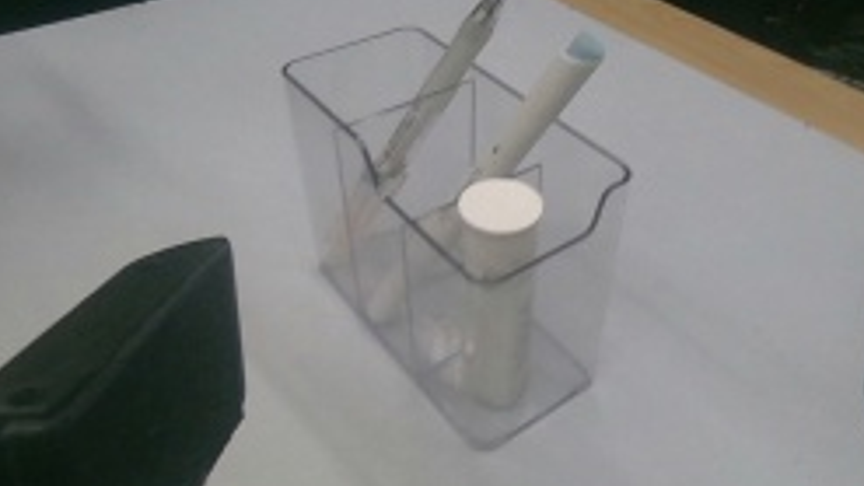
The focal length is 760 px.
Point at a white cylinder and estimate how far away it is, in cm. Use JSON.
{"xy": [498, 204], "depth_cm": 24.0}
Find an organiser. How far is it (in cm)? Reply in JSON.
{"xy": [411, 277], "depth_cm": 25.7}
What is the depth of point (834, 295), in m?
0.338
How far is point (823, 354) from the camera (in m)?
0.313
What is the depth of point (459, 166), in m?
0.312
